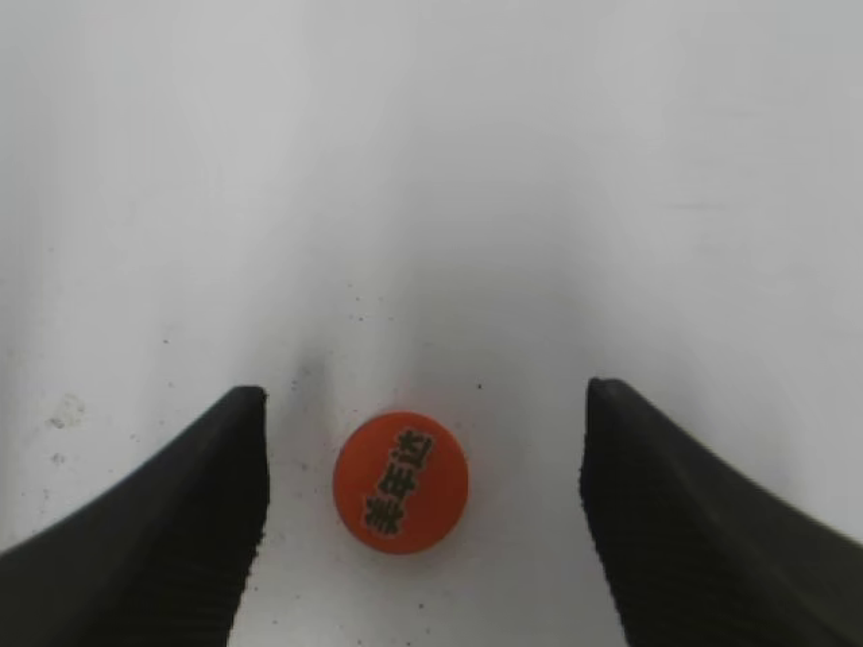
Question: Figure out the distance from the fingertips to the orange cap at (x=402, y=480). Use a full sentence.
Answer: Measured from the fingertips, the orange cap at (x=402, y=480) is 2.1 cm away.

